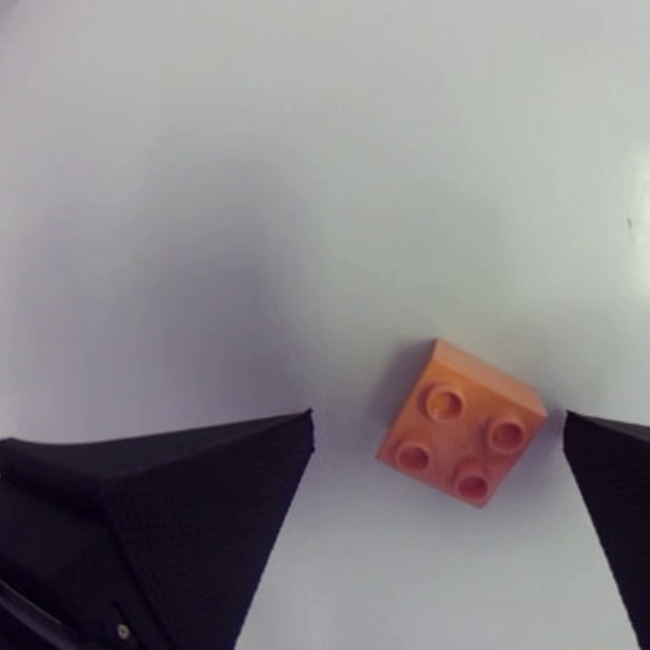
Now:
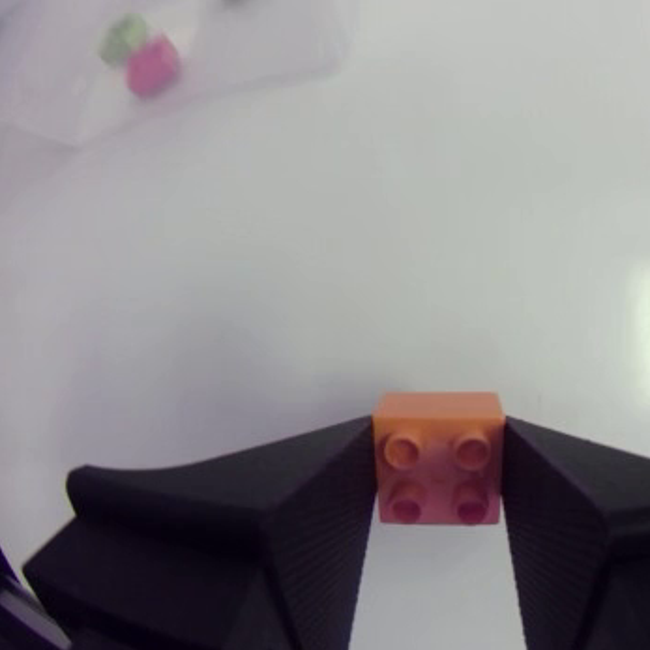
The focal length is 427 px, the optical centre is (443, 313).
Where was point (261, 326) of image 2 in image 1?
[205, 129]
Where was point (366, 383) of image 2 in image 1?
[358, 192]
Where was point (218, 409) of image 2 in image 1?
[146, 259]
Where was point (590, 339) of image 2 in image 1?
out of view
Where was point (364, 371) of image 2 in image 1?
[356, 175]
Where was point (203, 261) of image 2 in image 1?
[138, 65]
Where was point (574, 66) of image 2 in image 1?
out of view
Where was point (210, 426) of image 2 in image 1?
[138, 286]
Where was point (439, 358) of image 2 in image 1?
[475, 152]
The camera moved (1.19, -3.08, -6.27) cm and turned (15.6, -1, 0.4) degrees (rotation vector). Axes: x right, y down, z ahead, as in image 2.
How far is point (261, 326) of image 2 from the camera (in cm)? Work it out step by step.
In image 1: (205, 129)
Lens distortion: too large to triangulate
Depth ≈ 18.3 cm
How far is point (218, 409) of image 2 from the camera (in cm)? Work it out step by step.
In image 1: (146, 259)
Lens distortion: too large to triangulate
Depth ≈ 17.9 cm
